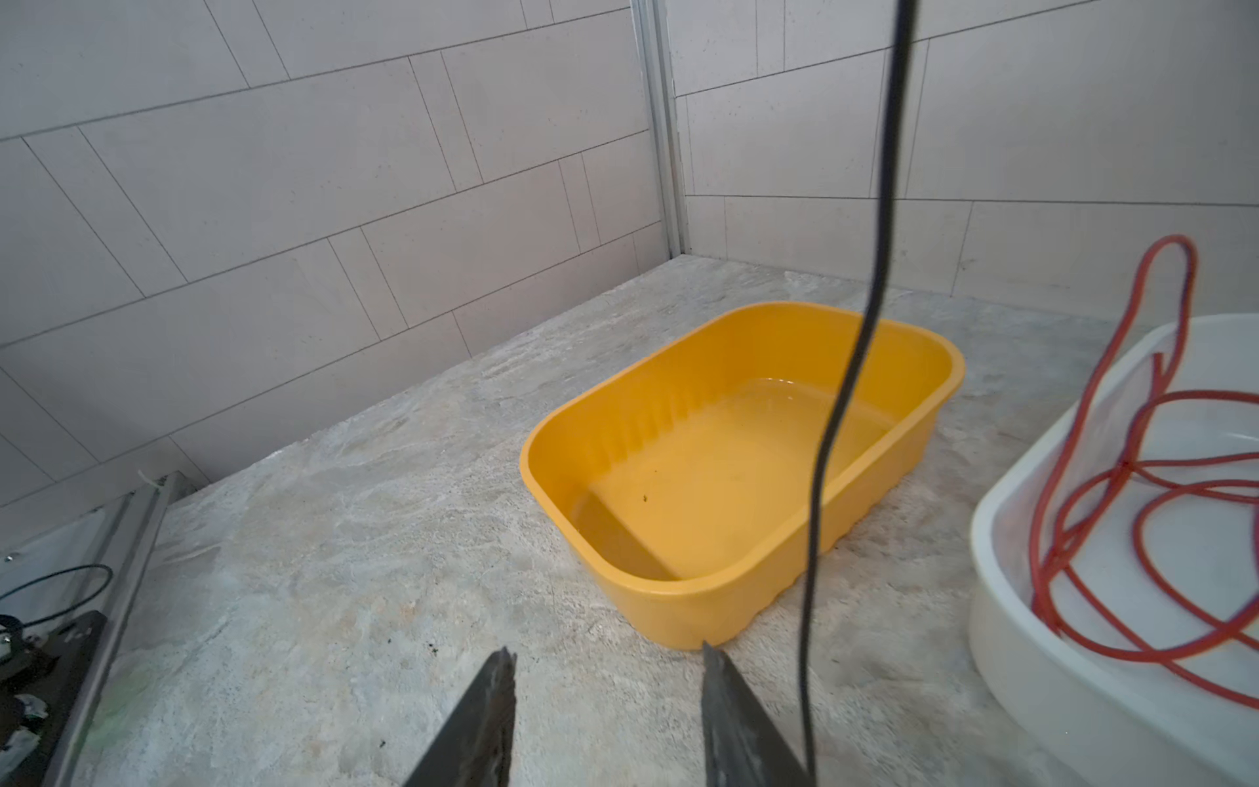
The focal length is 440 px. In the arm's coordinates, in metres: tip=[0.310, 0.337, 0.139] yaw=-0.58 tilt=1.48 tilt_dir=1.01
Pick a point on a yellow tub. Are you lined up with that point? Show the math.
Yellow tub: at (680, 608)
Spot straight below the gripper: below the picture
Offset right in the picture ≈ 0.019 m
Offset up in the picture ≈ 0.061 m
Picture right, in the arm's axes = (cos(yaw), sin(yaw)) = (cos(-0.58), sin(-0.58)) = (0.836, -0.548)
Picture up, in the arm's axes = (-sin(yaw), cos(yaw)) = (0.548, 0.836)
Move = offset right × picture right + offset up × picture up = 0.019 × (0.836, -0.548) + 0.061 × (0.548, 0.836) = (0.049, 0.041) m
New position = tip + move = (0.310, 0.337) + (0.049, 0.041) = (0.359, 0.378) m
Distance to move = √(0.049² + 0.041²) = 0.064 m
Lined up (within 0.02 m)? 0.064 ≥ 0.02, so no
